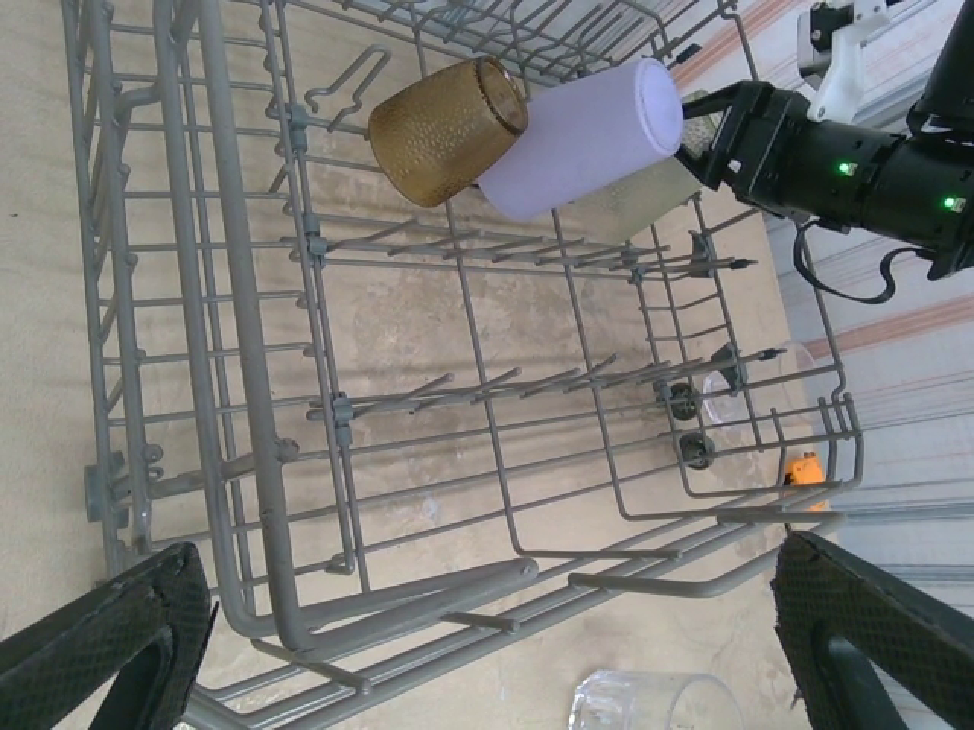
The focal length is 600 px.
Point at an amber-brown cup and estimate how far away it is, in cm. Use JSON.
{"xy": [437, 133], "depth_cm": 34.5}
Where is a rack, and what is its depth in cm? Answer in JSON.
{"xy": [215, 82], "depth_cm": 12.1}
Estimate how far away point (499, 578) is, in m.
0.136
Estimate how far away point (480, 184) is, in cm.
43.4
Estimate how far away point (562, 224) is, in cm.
54.4
